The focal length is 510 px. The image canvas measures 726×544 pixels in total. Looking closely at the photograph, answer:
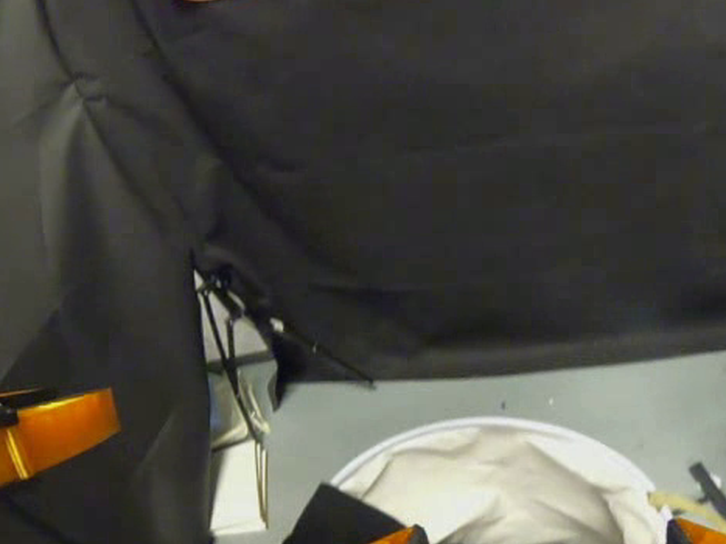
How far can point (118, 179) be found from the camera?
868 millimetres

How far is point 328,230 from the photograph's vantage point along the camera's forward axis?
99.4 centimetres

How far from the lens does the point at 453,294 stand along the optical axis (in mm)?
1010

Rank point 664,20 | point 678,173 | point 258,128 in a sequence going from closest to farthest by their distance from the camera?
1. point 664,20
2. point 678,173
3. point 258,128

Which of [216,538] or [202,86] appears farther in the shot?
[216,538]

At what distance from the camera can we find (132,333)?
101.5cm

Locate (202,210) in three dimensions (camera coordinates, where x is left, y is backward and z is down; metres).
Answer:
(0.334, -0.973, -0.140)

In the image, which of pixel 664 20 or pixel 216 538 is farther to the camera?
pixel 216 538

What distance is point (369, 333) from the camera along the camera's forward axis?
44.92 inches

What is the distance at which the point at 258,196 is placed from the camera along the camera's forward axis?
990mm

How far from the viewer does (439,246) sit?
94.4cm

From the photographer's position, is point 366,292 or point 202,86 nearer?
point 202,86

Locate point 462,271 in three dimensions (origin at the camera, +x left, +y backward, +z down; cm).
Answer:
(-19.5, -96.6, -0.2)

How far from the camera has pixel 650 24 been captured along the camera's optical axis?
22.90 inches

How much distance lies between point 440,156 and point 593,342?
573 mm

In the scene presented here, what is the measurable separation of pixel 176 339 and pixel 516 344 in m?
0.77

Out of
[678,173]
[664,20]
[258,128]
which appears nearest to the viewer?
[664,20]

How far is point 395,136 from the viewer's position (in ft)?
2.72

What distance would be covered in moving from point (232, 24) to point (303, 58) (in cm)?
17.0

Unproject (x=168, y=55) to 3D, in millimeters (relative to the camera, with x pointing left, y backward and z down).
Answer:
(408, -814, -453)

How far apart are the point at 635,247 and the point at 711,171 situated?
0.732ft

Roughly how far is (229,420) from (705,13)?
4.612ft

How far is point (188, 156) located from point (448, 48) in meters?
0.54
